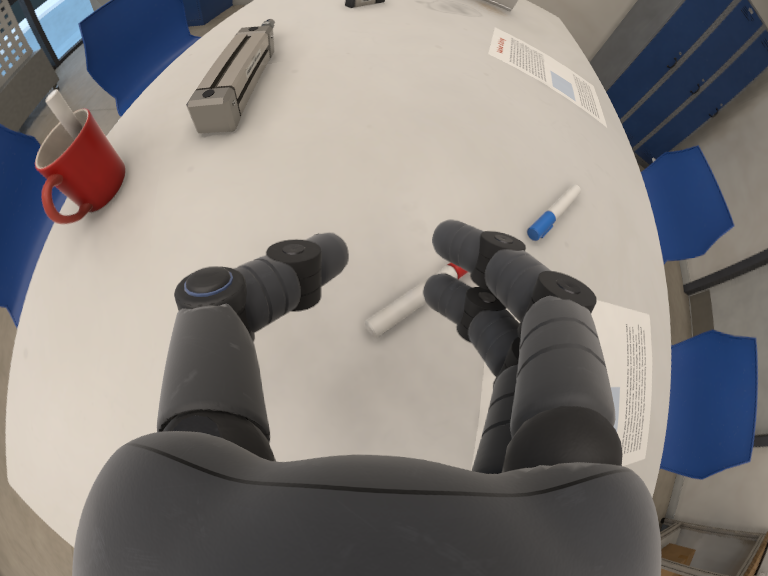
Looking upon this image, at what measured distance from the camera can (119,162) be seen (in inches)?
8.65

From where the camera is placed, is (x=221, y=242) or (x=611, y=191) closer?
(x=221, y=242)

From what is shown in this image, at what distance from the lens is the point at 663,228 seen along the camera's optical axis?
72.9cm

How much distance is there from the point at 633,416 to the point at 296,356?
0.409 meters

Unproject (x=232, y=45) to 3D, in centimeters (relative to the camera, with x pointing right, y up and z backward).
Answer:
(-19.4, 31.0, -25.7)

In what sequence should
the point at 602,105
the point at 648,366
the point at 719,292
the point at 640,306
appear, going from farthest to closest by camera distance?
the point at 719,292, the point at 602,105, the point at 640,306, the point at 648,366

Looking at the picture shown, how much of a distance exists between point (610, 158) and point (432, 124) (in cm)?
37.2

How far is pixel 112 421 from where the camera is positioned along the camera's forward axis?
6.77 inches

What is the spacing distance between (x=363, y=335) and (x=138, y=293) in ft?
0.705

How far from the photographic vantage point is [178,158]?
0.255 meters

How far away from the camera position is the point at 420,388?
23.5 centimetres

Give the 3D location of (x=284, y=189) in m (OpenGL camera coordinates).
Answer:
(-0.095, 0.095, -0.265)

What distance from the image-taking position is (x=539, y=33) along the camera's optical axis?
0.564m

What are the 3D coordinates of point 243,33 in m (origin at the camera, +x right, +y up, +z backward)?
(-0.191, 0.347, -0.269)

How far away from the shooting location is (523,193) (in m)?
0.320

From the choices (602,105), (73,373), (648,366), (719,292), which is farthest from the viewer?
(719,292)

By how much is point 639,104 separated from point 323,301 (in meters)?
2.539

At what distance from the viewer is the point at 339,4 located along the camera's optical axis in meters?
0.412

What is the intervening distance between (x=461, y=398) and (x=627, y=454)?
0.895ft

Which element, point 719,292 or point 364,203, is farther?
point 719,292

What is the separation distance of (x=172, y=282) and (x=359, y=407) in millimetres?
197

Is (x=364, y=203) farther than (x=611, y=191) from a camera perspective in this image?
No

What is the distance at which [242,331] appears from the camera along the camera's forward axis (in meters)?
0.080
